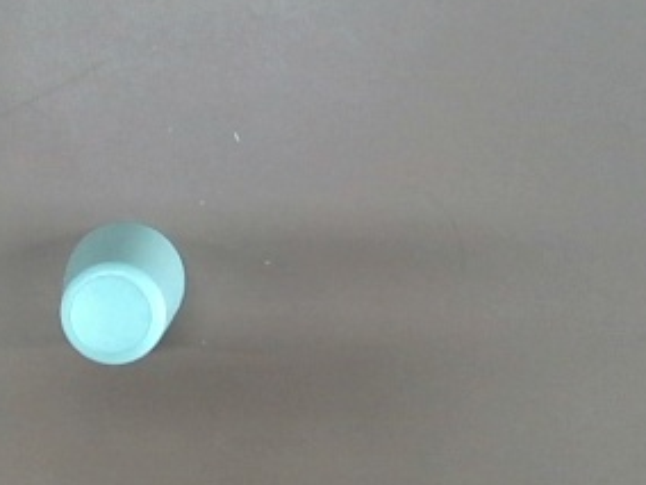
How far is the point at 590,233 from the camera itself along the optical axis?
576 mm

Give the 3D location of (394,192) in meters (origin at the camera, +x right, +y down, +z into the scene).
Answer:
(0.042, -0.031, 0.554)

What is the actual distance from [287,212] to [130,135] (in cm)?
10.7

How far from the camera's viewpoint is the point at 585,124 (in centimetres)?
56.4

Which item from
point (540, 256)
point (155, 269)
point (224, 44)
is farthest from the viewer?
point (540, 256)

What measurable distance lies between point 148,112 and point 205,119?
3.5 centimetres

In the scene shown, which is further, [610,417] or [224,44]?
[610,417]

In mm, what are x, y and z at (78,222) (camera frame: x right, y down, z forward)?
(-151, -13, 530)

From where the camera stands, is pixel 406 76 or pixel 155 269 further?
pixel 406 76

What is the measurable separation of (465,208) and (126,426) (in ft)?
0.832

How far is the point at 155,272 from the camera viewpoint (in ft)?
1.582

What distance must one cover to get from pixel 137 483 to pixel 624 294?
1.084 feet

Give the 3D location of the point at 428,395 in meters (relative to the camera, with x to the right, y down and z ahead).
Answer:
(0.065, 0.096, 0.581)

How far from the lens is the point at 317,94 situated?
537mm

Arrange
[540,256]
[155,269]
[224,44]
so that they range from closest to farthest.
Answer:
[155,269] → [224,44] → [540,256]

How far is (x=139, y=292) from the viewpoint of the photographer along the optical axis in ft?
1.500

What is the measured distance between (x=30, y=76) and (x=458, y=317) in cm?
30.4

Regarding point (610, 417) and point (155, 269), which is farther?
point (610, 417)

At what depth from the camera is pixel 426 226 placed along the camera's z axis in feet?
1.841

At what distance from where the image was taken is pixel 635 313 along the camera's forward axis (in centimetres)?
59.0

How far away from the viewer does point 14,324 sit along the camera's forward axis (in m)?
0.535

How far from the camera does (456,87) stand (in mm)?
548

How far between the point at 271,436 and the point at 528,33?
295mm
